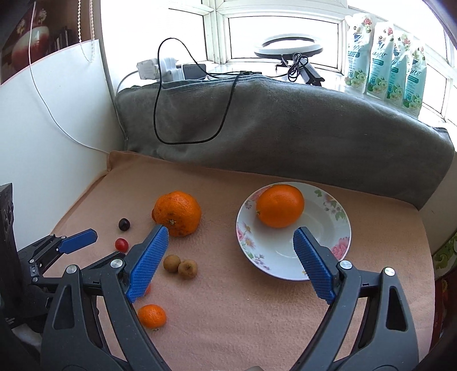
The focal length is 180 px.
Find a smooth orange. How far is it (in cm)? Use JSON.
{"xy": [280, 205], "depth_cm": 23.2}
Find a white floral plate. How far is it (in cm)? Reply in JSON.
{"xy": [268, 247], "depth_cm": 23.7}
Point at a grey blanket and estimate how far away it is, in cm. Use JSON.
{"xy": [283, 129], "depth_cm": 25.8}
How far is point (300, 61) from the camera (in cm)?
28.3
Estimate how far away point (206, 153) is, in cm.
34.1
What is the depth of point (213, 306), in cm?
18.1
